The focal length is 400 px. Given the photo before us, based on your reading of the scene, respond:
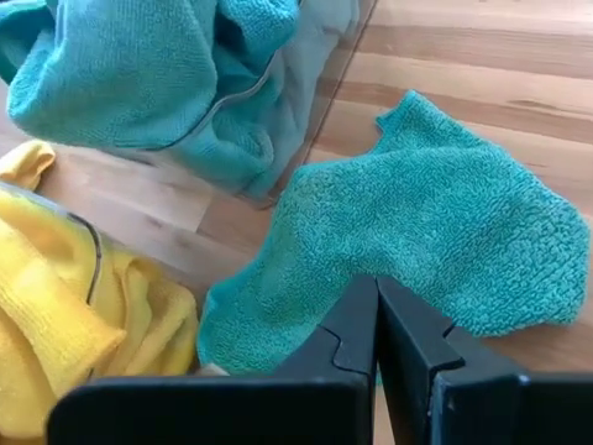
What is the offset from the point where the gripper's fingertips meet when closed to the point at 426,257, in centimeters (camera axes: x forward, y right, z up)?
(9.5, 4.5, 0.1)

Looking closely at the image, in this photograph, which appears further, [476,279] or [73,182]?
[73,182]

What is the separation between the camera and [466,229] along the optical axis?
197mm

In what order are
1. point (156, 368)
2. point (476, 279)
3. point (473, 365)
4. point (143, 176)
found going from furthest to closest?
point (143, 176) > point (156, 368) > point (476, 279) > point (473, 365)

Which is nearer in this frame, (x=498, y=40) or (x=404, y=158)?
(x=404, y=158)

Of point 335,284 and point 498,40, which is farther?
point 498,40

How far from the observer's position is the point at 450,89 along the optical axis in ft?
0.882

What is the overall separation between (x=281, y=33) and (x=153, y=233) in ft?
0.638

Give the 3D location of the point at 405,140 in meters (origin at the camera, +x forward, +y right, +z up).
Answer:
(0.255, 0.071, 0.053)

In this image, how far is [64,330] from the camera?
0.181 metres

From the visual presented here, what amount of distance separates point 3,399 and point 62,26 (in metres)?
0.163

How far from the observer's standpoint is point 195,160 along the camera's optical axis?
0.737ft

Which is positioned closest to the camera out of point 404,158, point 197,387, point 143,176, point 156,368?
point 197,387

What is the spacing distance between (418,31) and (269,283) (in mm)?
218

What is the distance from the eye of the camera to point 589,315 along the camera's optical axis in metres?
0.190

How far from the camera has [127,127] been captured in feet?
0.672

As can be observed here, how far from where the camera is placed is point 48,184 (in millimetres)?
414

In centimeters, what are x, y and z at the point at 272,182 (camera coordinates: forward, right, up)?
(28.6, -1.6, 2.8)

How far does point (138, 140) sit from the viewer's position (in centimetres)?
20.7

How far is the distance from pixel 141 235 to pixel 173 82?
0.572 ft

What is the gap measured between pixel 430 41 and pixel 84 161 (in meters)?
0.331

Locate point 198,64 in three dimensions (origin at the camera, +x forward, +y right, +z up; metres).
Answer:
(0.197, -0.046, 0.075)

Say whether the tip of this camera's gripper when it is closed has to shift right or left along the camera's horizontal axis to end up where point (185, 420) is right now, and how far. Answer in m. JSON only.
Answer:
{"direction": "left", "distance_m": 0.032}

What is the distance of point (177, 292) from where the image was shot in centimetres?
26.0

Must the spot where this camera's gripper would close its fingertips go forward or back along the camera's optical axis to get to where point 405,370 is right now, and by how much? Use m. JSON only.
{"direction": "back", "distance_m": 0.035}

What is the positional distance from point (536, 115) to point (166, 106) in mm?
217

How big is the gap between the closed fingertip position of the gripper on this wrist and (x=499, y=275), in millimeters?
116
